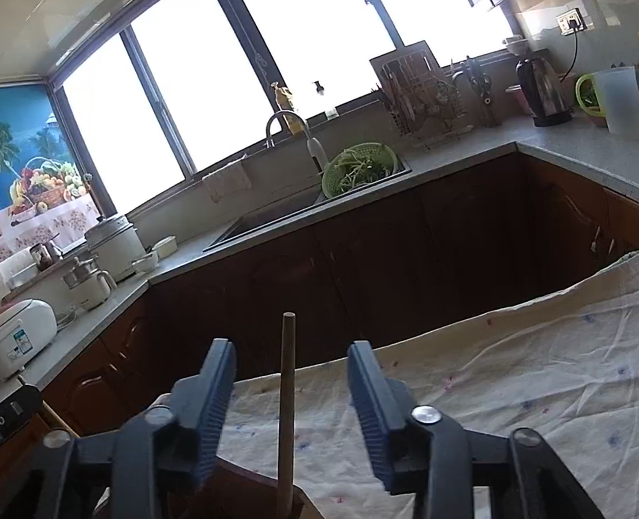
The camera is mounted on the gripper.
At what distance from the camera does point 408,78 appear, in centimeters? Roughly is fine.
122 cm
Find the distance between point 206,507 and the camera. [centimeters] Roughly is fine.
16 cm
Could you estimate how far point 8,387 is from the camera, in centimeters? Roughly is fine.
76 cm
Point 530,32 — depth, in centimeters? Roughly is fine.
125 cm
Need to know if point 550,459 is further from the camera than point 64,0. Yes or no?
no
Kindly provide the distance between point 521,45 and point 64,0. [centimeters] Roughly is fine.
228 cm
